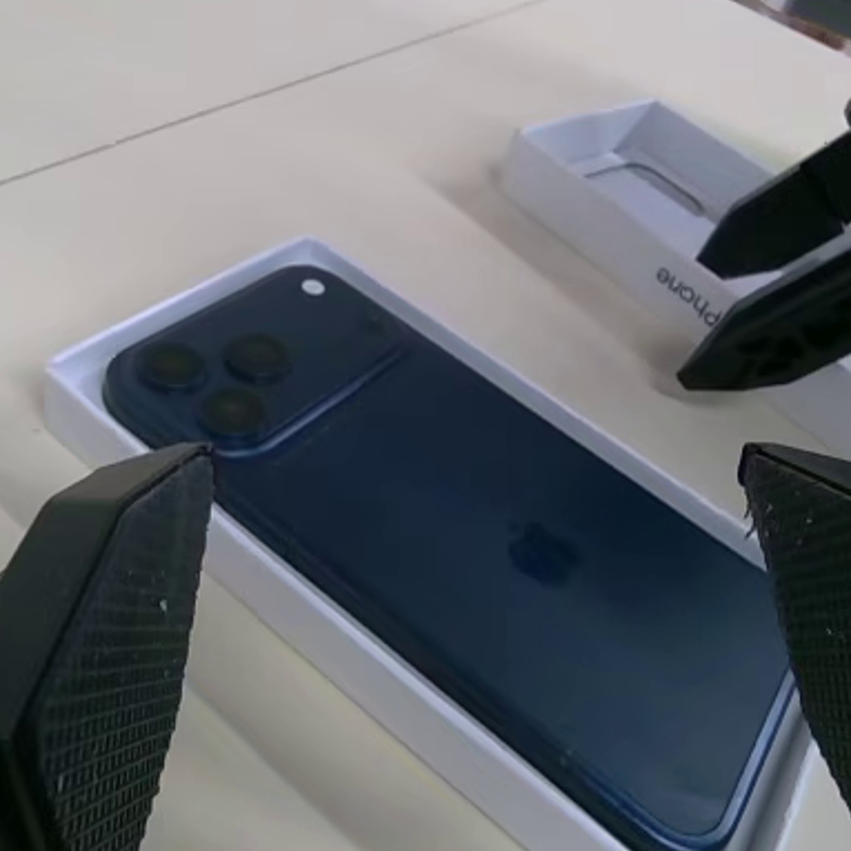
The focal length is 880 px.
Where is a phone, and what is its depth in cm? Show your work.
Pixel: (556, 598)
Edges: (213, 307), (761, 763)
Size in the image = √((761 - 213)² + (763 - 307)²) = 713 px
True size ≈ 15.6 cm
Depth = focal length · true size / size in the image = 880 · 15.6 / 713 = 19.3 cm
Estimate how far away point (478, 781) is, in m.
0.160
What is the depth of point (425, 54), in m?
0.400
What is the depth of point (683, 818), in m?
0.153
